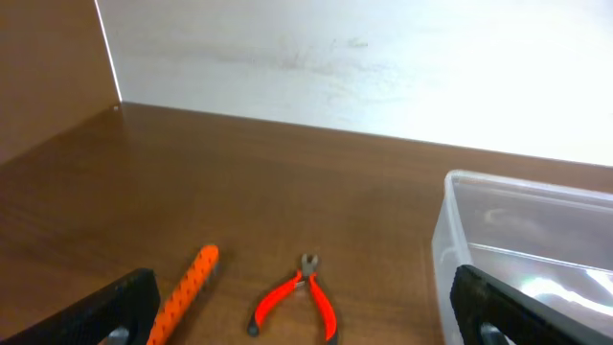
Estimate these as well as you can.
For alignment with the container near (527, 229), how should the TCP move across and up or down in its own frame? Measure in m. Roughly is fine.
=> right 0.26 m and down 0.15 m
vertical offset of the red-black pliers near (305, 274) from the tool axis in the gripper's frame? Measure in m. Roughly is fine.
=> down 0.18 m
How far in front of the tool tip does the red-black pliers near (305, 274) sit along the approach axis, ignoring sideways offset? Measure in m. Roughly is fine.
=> about 0.19 m
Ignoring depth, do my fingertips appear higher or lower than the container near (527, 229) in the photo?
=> lower
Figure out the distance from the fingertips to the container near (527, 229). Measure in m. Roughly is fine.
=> about 0.38 m
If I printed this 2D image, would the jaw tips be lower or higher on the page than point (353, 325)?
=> higher
